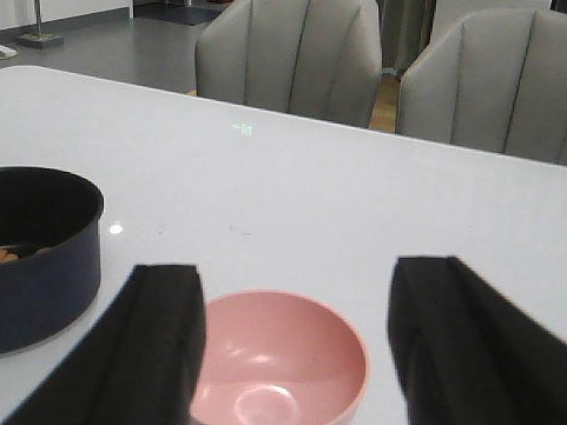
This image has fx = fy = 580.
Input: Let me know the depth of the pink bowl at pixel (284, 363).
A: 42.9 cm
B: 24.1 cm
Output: A: 42.9 cm
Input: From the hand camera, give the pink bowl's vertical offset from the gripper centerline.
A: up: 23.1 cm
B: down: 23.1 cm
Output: B: down: 23.1 cm
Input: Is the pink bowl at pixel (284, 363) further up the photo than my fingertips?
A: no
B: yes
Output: A: no
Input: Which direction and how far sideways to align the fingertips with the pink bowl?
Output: left: 0.4 cm
